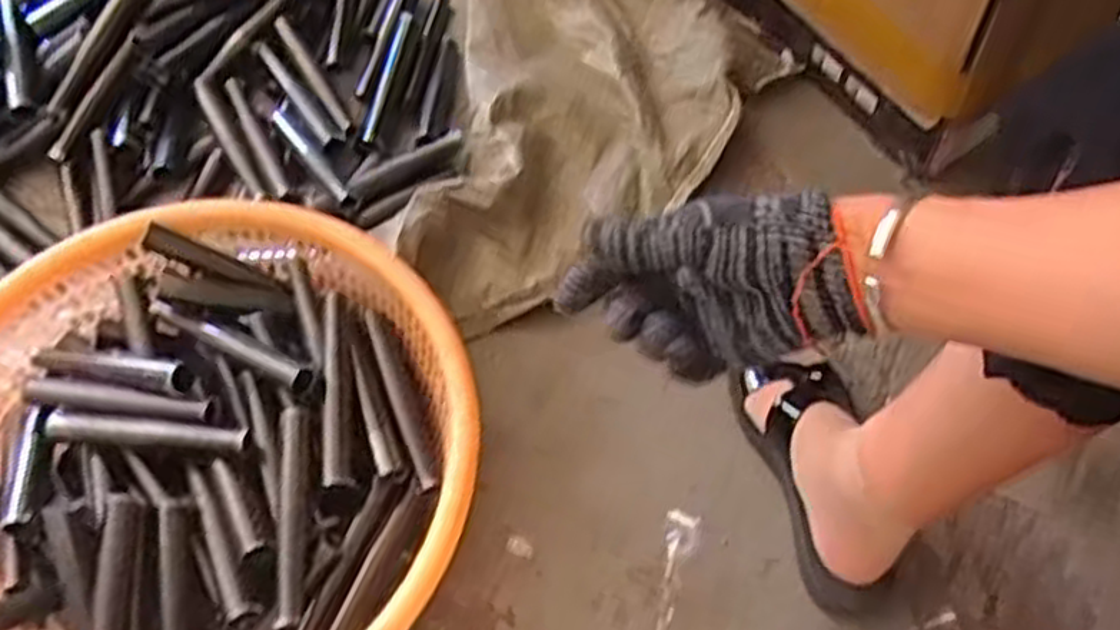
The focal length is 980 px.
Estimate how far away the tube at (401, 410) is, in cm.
74.2
